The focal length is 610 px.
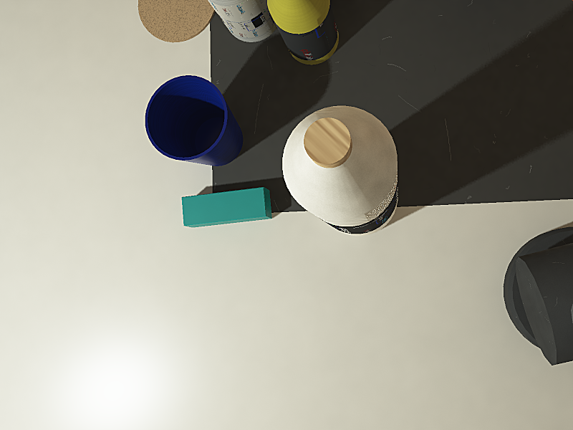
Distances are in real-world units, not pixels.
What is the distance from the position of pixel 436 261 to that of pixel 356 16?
0.979 feet

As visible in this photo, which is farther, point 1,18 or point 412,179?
point 1,18

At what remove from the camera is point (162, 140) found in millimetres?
643

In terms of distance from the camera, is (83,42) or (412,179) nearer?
(412,179)

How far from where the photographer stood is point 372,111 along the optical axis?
2.285 feet

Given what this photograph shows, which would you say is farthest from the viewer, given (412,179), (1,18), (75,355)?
(1,18)

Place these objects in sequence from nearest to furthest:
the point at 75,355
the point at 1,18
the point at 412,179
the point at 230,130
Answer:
the point at 230,130 → the point at 412,179 → the point at 75,355 → the point at 1,18

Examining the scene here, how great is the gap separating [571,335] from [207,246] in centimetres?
39.8

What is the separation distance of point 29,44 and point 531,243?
65.6cm

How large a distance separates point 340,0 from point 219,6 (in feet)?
0.524

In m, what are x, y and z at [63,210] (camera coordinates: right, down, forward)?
(-0.278, -0.006, 0.756)

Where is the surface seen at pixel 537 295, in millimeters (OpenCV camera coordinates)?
(220, 71, 533)

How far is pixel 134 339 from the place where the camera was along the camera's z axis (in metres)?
0.725

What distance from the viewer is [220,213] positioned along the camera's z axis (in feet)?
2.249

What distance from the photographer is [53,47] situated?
0.779 metres

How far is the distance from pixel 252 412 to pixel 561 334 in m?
0.348

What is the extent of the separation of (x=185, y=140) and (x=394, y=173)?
32.4cm

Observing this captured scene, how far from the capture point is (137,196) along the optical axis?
0.740 m

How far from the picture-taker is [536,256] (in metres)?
0.550

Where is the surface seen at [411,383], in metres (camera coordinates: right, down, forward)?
(0.137, 0.183, 0.663)

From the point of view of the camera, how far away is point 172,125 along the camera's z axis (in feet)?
2.209

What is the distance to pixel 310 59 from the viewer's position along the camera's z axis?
27.36 inches

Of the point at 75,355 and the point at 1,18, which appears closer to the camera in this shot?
the point at 75,355
